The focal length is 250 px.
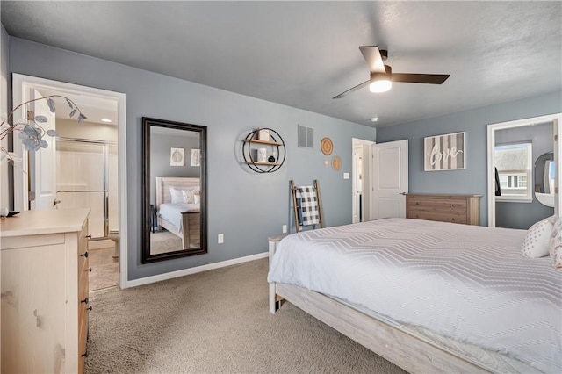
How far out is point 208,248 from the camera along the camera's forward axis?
3.31 metres

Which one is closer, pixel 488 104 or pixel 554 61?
pixel 554 61

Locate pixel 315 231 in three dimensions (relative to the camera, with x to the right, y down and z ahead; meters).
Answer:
(0.30, 0.38, 2.17)

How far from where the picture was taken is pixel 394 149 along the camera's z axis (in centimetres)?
514

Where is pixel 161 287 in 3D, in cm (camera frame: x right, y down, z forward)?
(-129, 108, 273)

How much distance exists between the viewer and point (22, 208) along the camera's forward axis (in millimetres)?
2223

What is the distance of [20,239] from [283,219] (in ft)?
10.8

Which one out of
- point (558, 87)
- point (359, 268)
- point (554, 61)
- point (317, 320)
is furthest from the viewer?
point (558, 87)

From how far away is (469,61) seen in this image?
2.58 m

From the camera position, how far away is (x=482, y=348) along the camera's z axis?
3.41 feet

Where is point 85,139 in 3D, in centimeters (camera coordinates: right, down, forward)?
(-344, -84, 445)

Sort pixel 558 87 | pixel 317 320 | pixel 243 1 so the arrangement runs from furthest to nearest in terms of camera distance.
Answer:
pixel 558 87, pixel 317 320, pixel 243 1

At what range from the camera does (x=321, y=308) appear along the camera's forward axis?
5.71 ft

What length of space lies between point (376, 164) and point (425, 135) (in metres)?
1.07

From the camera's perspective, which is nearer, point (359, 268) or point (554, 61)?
point (359, 268)

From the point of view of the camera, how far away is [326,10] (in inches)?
72.2

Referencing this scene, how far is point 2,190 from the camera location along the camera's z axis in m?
1.98

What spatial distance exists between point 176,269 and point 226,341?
154cm

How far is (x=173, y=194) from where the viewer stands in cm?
303

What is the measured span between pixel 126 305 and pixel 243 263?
1.51 metres

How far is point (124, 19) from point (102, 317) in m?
2.40

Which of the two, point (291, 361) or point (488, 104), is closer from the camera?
point (291, 361)

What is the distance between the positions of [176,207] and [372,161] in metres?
4.18
